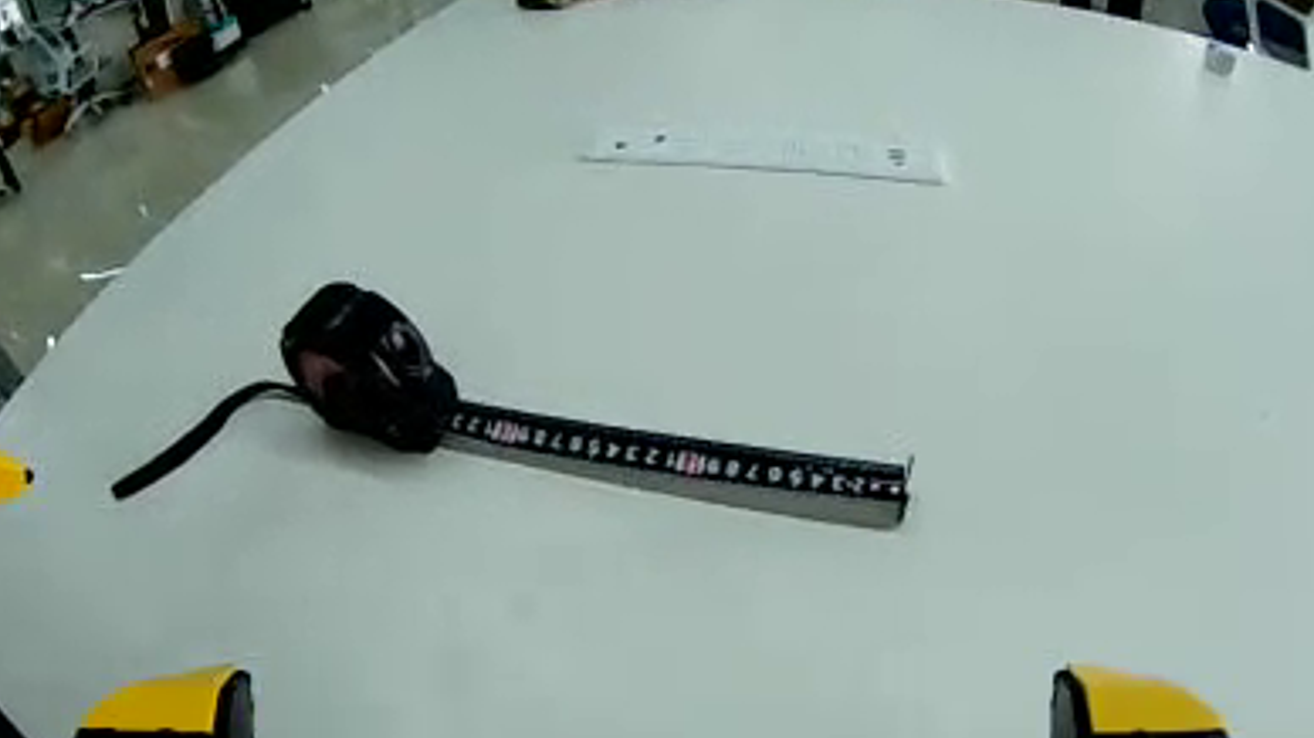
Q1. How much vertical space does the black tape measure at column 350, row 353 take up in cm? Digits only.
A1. 8.3

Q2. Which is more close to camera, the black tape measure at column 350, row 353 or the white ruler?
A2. black tape measure

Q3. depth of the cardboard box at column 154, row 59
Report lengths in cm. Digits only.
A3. 355.9

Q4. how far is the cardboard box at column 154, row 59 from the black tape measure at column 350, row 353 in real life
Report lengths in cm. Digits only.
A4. 487.6

